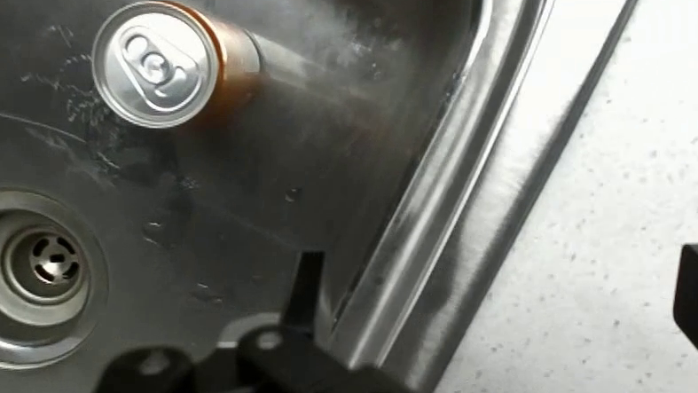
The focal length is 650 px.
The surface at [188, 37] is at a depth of two hundred eighty-three millimetres.
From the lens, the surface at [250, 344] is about one hundred fourteen millimetres away.
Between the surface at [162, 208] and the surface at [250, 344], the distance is three hundred four millimetres.
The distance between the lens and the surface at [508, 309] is two hundred seventy-eight millimetres.
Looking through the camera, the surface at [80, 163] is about four hundred millimetres away.
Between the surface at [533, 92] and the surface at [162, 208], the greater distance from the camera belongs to the surface at [162, 208].
